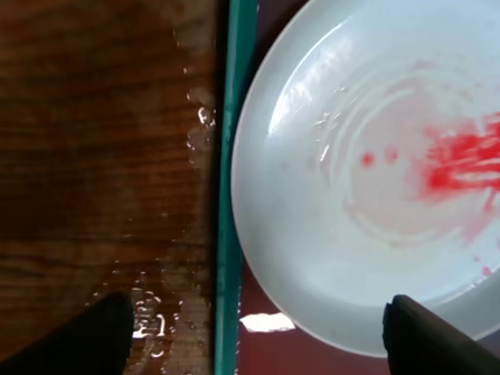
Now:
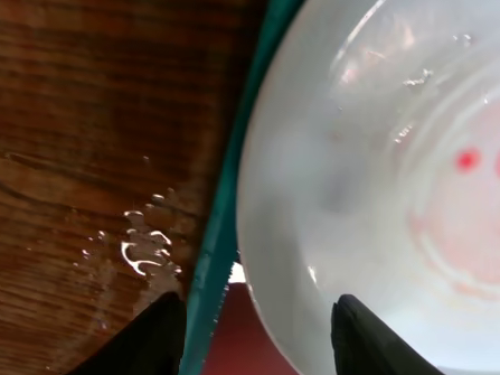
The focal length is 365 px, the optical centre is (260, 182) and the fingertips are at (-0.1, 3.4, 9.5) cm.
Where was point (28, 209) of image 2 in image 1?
[83, 274]
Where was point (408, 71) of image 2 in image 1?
[315, 116]
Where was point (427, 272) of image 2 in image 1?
[370, 239]
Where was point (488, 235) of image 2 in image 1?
[397, 203]
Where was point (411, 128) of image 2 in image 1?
[327, 149]
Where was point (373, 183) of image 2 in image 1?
[319, 188]
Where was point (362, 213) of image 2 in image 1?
[315, 212]
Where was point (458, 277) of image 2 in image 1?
[390, 236]
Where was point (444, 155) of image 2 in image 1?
[353, 160]
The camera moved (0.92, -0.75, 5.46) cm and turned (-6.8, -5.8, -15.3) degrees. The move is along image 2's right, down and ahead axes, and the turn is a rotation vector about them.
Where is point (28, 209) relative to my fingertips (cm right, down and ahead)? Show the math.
In image 1: (83, 274)
Lens distortion: small
With the camera's turn undone = (83, 274) rotated by (6.8, 5.8, 15.3) degrees = (117, 185)
Shift in x = 117 - 28 = 89 px
Pixels from centre = 117 - 260 = -143 px
Depth = (focal length × move right - pixels from centre × move ahead) / shift = (365 × 0.92 - (-143) × 5.46) / 89 = (335.8 - (-780.78)) / 89 = 1116.58 / 89 = 12.5 cm
Right of the camera = (x - centre x) × depth / focal length = (28 - 260) × 12.5 / 365 = -7.9 cm
Down from the camera = (y - centre y) × depth / focal length = (209 - 182) × 12.5 / 365 = 0.9 cm
Offset = (right, down, depth) - fingertips = (-7.9, 0.9, 12.5) - (-0.1, 3.4, 9.5) = (-7.8, -2.5, 3.0) cm
Would closing now pinch that exact spot? no
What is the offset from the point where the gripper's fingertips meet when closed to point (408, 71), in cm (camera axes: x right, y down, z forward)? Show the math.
In image 1: (315, 116)
Lens distortion: small
With the camera's turn undone = (315, 116) rotated by (6.8, 5.8, 15.3) degrees = (377, 91)
Shift in x = 377 - 408 = -31 px
Pixels from centre = 377 - 260 = 117 px
Depth = (focal length × move right - pixels from centre × move ahead) / shift = (365 × 0.92 - 117 × 5.46) / (-31) = (335.8 - 638.82) / (-31) = -303.02 / (-31) = 9.8 cm
Right of the camera = (x - centre x) × depth / focal length = (408 - 260) × 9.8 / 365 = 4.0 cm
Down from the camera = (y - centre y) × depth / focal length = (71 - 182) × 9.8 / 365 = -3.0 cm
Offset = (right, down, depth) - fingertips = (4.0, -3.0, 9.8) - (-0.1, 3.4, 9.5) = (4.1, -6.4, 0.3) cm
Would closing now pinch that exact spot? no
